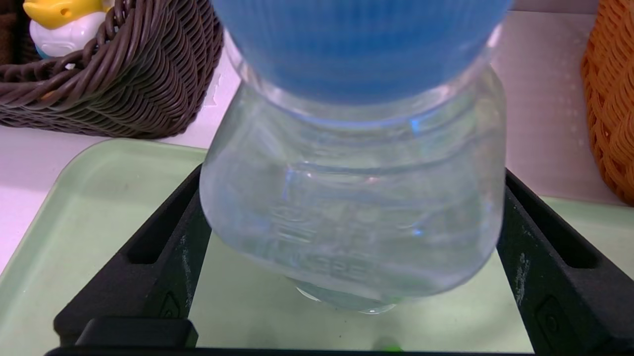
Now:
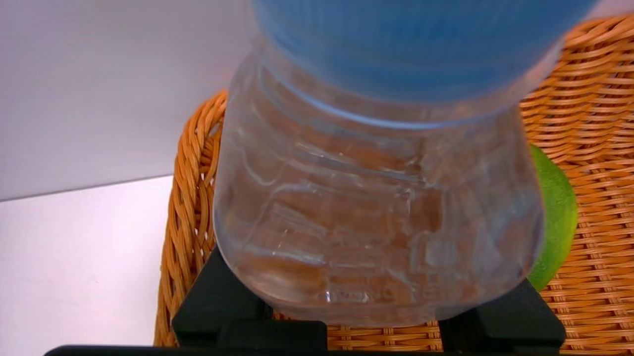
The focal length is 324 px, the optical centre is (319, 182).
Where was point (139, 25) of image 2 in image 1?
out of view
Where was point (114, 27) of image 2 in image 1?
out of view
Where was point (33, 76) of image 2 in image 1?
out of view
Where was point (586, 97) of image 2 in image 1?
out of view
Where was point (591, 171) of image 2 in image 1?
out of view
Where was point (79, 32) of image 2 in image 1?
out of view
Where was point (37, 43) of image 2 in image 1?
out of view
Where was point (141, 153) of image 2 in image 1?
out of view
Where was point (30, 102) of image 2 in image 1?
out of view
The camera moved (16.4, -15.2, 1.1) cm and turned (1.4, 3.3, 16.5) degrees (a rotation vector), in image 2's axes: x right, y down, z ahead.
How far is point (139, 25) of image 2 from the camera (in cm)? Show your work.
Match in image 1: out of view, so can't triangulate
Depth ≈ 15.2 cm
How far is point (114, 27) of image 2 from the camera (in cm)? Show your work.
Match in image 1: out of view, so can't triangulate
Depth ≈ 15.1 cm
